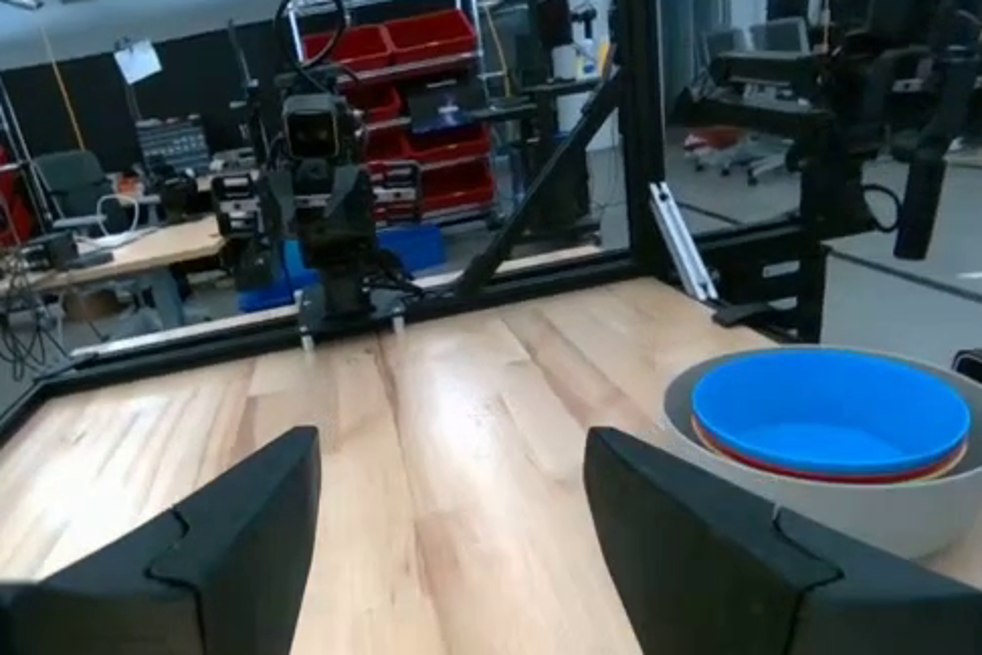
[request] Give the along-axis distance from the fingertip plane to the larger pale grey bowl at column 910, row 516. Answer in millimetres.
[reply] 149 millimetres
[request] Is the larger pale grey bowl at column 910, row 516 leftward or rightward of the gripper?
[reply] Right
